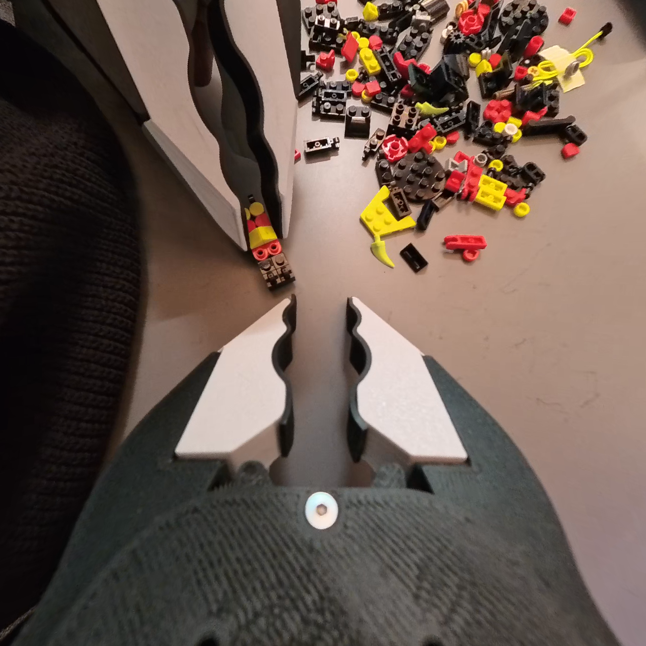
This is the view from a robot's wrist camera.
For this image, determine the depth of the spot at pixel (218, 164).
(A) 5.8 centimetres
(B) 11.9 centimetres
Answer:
B
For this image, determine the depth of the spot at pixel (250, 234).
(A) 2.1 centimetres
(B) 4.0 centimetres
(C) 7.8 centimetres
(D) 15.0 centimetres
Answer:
D
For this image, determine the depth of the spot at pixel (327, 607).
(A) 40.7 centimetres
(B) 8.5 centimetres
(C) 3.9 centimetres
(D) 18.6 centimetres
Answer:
C
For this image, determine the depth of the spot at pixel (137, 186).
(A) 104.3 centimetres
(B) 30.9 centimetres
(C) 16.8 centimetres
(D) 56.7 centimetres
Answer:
C
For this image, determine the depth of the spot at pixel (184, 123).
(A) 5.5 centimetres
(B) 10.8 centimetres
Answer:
B
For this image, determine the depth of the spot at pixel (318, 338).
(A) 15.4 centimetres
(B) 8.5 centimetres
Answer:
A
